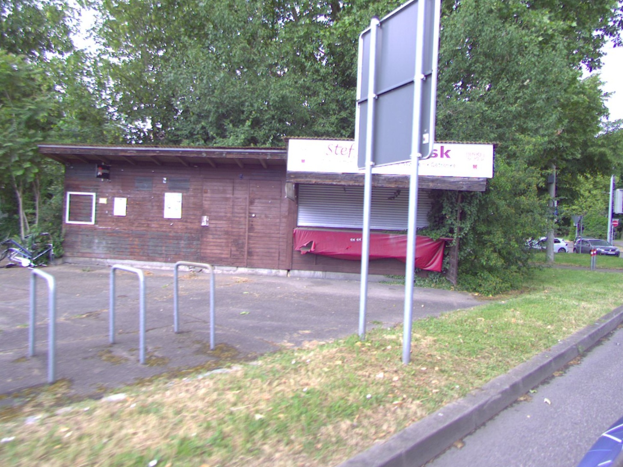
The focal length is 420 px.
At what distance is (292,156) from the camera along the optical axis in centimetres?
833

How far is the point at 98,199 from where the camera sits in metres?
10.2

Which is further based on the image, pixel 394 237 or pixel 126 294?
pixel 394 237

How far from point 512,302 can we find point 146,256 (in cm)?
798

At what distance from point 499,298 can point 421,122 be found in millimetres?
5653

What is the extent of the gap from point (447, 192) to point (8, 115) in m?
10.9

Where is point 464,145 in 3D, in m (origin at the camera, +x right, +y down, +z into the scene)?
(2.81, -1.58, 8.15)

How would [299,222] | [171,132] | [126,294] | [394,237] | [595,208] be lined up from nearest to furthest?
[126,294]
[394,237]
[299,222]
[171,132]
[595,208]

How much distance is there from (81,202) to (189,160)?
3.03m

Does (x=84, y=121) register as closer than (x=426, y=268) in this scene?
No

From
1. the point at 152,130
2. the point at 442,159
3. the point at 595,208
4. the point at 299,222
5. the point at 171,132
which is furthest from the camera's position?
the point at 595,208

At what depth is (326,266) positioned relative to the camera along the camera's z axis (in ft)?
32.6

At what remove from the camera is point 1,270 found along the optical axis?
9.19 m

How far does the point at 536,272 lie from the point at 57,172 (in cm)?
1525

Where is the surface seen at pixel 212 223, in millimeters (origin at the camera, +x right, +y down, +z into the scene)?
(-2384, -237, 10087)

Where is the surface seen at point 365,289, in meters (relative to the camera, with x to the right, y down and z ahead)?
(1.08, 1.09, 8.77)

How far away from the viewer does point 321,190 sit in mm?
10003

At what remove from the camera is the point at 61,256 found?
1034 cm

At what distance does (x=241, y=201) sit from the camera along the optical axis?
1003cm

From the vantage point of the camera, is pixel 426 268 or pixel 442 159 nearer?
pixel 442 159

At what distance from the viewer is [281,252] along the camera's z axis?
32.8 feet

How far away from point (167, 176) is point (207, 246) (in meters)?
1.93

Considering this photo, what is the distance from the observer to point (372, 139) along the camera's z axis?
191 inches
